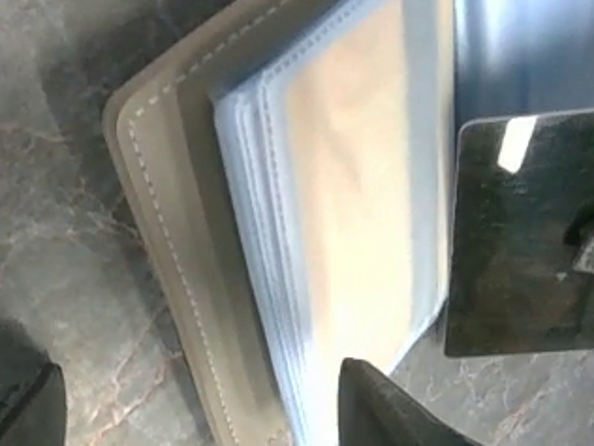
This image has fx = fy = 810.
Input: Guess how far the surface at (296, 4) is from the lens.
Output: It's roughly 13.8 centimetres from the lens.
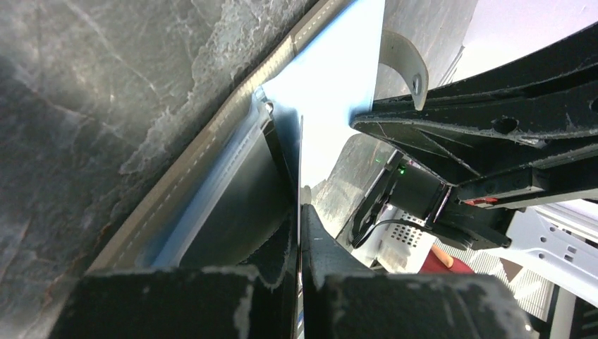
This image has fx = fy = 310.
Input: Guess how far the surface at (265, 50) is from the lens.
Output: It's roughly 10.2 centimetres from the lens.
